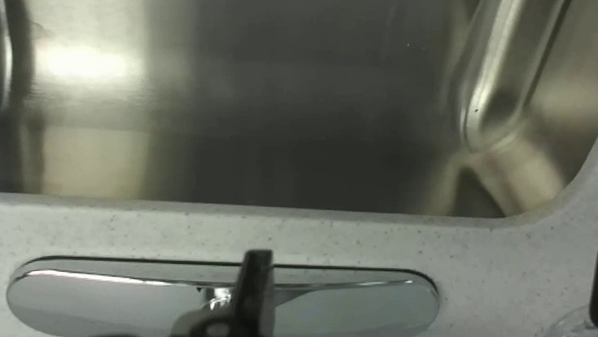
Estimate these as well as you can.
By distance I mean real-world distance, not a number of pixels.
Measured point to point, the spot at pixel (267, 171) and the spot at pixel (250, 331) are 12.0 inches apart.
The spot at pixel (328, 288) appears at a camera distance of 13.9 inches.
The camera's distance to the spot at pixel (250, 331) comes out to 4.5 inches.
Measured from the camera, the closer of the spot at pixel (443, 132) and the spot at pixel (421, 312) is the spot at pixel (421, 312).
